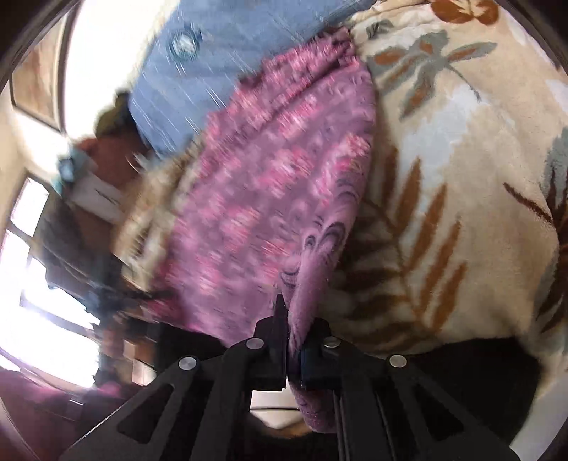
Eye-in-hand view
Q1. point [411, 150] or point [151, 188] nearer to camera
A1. point [411, 150]

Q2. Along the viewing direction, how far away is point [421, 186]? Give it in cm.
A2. 11

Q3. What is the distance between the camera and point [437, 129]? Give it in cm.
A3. 10

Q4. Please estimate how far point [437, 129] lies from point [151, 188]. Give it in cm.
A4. 79

